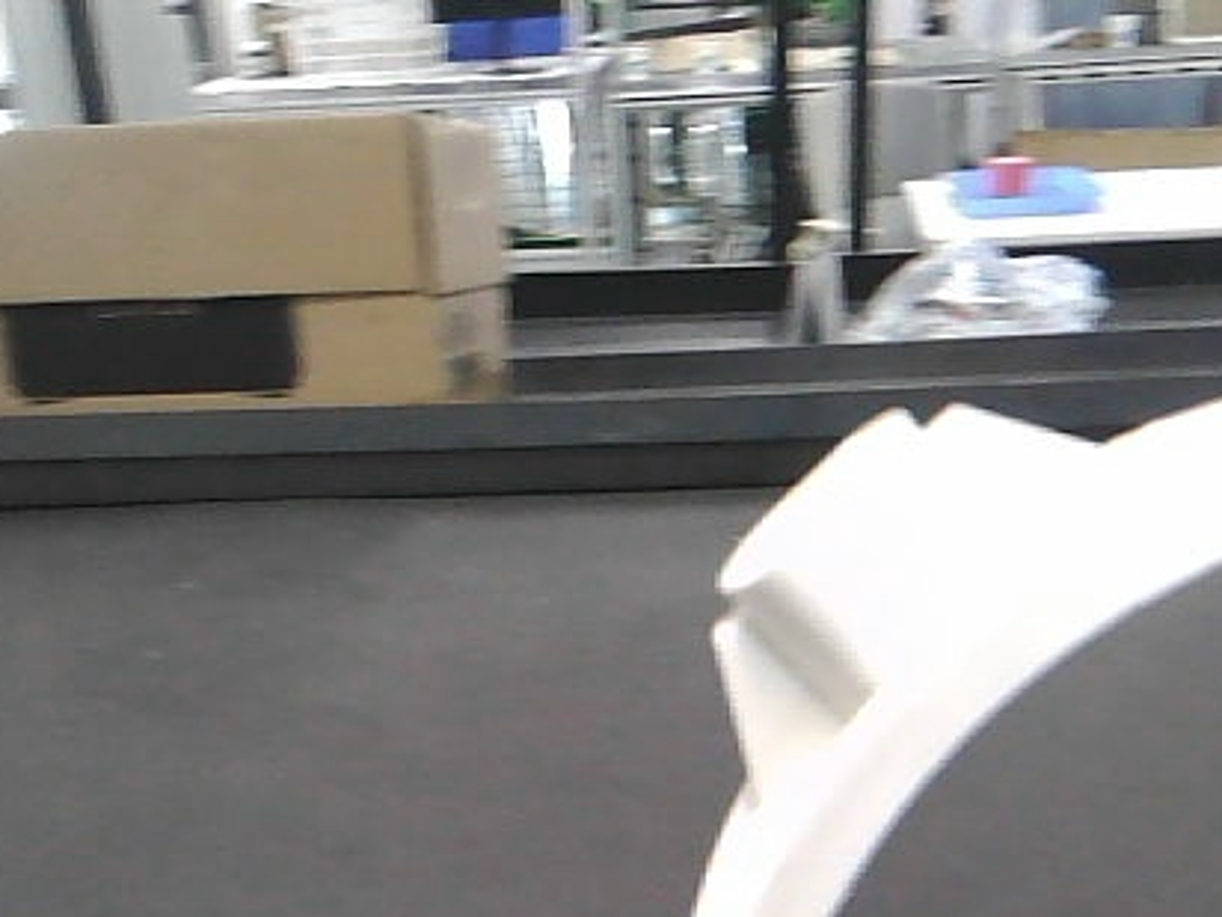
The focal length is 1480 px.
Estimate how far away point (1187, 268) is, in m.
1.796
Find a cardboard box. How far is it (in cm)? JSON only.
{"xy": [167, 250], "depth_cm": 108.4}
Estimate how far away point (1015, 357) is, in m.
1.274
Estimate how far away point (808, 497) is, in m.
0.110
